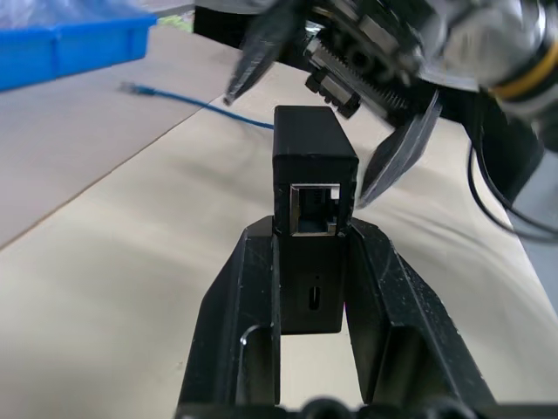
Relative to the camera, point (328,202) sits at a depth of 3.4 inches.
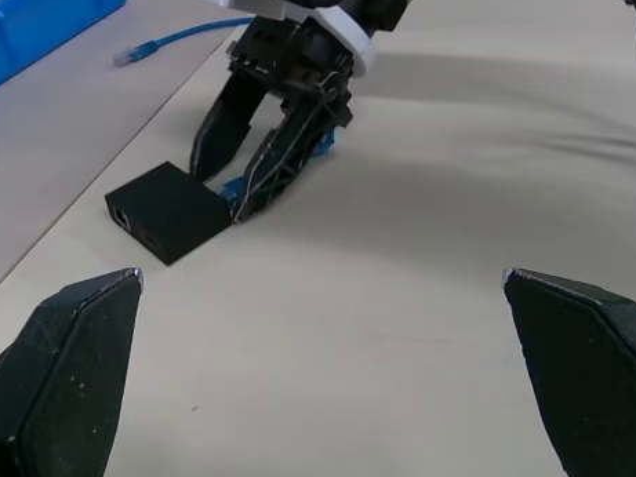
Relative to the camera, point (578,377) sits at a depth of 3.2 inches.
